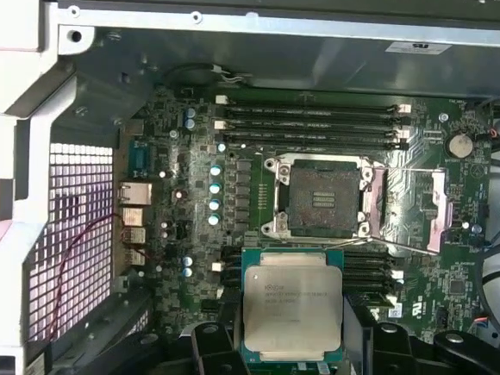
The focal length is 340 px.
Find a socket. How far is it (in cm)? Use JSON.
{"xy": [321, 198], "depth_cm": 29.1}
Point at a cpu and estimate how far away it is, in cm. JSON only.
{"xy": [292, 305], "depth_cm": 14.5}
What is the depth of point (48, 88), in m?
0.150
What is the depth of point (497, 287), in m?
0.312
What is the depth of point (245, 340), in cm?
14.5
